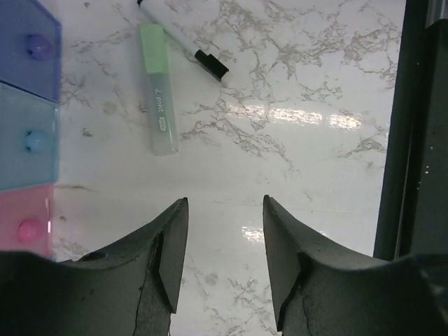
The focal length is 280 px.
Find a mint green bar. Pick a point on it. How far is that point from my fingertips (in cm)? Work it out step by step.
Where the fingertips would meet: pixel (224, 203), depth ≈ 14.9 cm
Mint green bar: pixel (159, 97), depth ≈ 24.8 cm
Ahead = object depth − fingertip depth = 24.8 − 14.9 = 9.9 cm
Right of the fingertips ≈ -6.0 cm
Down from the fingertips ≈ -8.3 cm
Total distance = √(ahead² + right² + down²) = √(9.9² + (-6.0)² + (-8.3)²) = 14.2 cm
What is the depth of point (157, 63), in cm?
25.1
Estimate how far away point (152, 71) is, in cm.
24.9
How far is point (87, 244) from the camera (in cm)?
26.4
